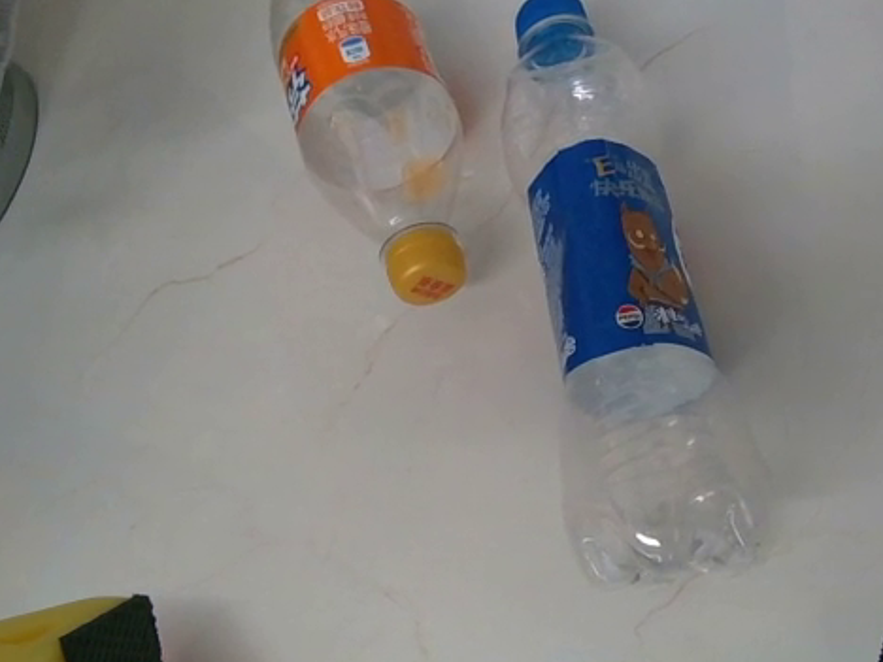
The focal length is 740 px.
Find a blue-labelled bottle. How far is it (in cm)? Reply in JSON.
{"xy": [661, 463], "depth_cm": 20.7}
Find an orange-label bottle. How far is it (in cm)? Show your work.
Location: (355, 33)
Endpoints: (280, 73), (417, 24)
Size in pixels = sqrt((417 - 280)**2 + (73 - 24)**2) = 145 px
Physical size ~ 6.2 cm
Depth = focal length * physical size / size in pixels = 740 * 6.2 / 145 = 31.6 cm
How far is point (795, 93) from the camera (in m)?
0.29
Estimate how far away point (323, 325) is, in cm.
34.7
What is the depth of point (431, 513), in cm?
29.4
